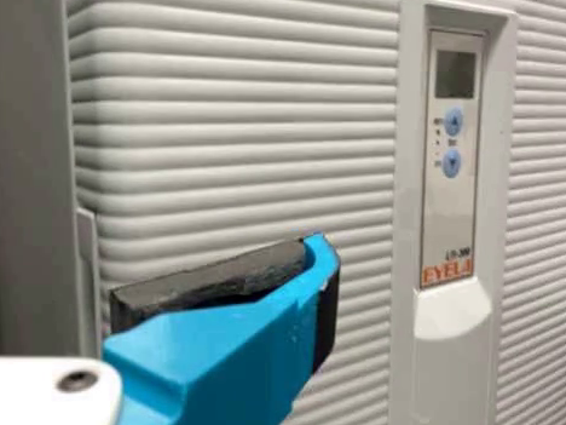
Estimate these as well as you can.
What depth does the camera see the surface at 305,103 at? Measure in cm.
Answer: About 19.0 cm from the camera.
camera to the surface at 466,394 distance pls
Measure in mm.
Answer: Looks like 273 mm.
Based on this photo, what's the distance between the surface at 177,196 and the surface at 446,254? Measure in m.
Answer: Around 0.141 m, point to point.
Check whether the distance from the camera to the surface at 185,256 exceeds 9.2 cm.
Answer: Yes
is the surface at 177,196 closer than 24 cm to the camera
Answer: Yes
